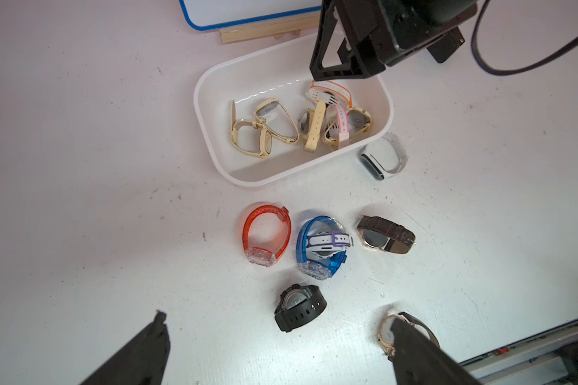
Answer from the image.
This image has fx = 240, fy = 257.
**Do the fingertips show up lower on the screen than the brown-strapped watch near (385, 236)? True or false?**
True.

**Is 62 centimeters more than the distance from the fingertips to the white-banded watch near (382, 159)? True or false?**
True.

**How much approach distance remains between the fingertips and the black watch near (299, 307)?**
11.7 centimeters.

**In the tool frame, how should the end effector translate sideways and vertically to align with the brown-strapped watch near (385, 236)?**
13.4 centimeters to the right, 7.8 centimeters down.

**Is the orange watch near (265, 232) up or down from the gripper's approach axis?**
Down.

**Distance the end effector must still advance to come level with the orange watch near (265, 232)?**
21.3 centimeters.

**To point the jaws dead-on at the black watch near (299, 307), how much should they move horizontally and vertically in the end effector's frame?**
2.5 centimeters to the right, 12.2 centimeters down.

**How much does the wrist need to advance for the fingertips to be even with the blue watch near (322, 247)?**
18.3 centimeters.

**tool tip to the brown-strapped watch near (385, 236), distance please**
23.7 centimeters.

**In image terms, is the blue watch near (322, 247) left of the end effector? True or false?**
False.

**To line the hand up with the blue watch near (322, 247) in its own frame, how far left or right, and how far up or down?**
5.9 centimeters to the right, 9.7 centimeters down.

